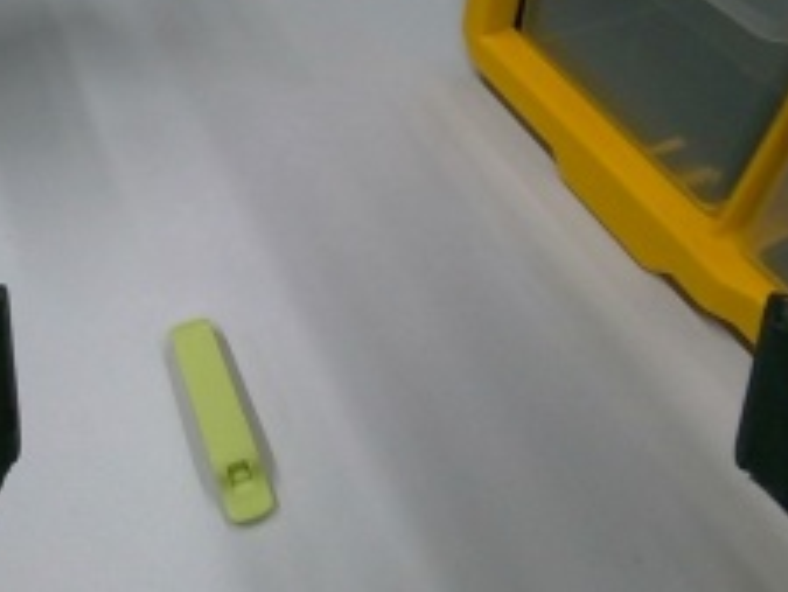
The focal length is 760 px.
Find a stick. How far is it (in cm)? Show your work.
Pixel: (225, 418)
Edge pixels: (191, 325), (256, 521)
Apparent span = sqrt((256 - 191)^2 + (521 - 325)^2) = 206 px
Actual span: about 6.2 cm
Distance = focal length * actual span / apparent span = 760 * 6.2 / 206 = 22.9 cm
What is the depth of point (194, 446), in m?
0.223
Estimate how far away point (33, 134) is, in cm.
31.4
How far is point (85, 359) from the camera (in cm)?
24.4
